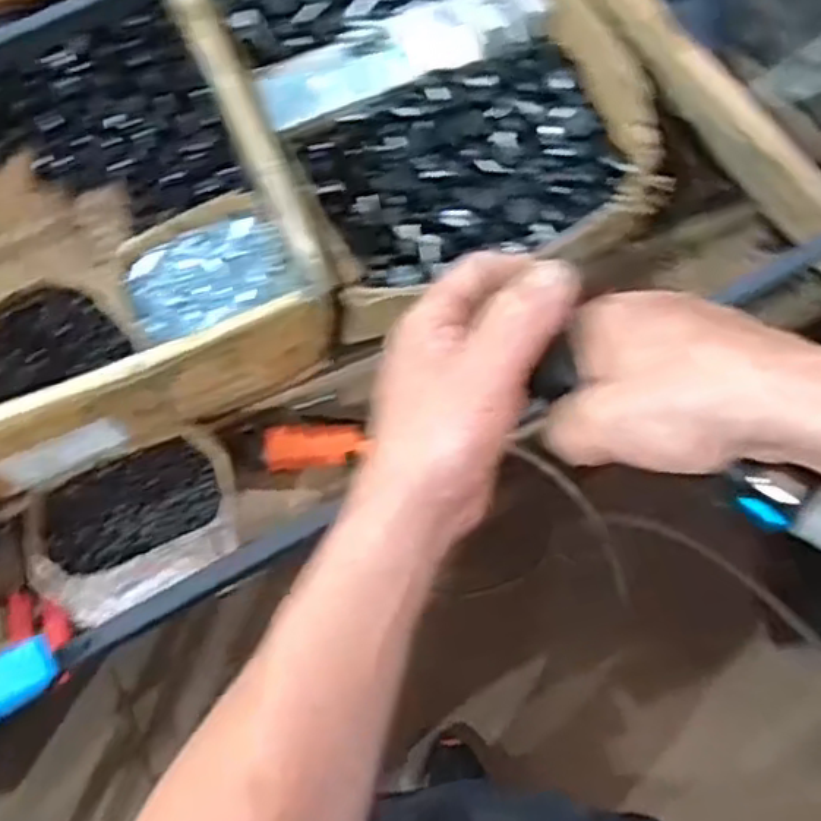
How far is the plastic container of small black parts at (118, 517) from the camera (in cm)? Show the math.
Endpoints: (28, 579), (234, 475)
True size ≈ 20.3 cm
Apparent size = √((234 − 28)² + (579 − 475)²) = 231 px
Focal length ≈ 900 px
Distance = focal length × true size / apparent size = 900 × 20.3 / 231 = 79.1 cm
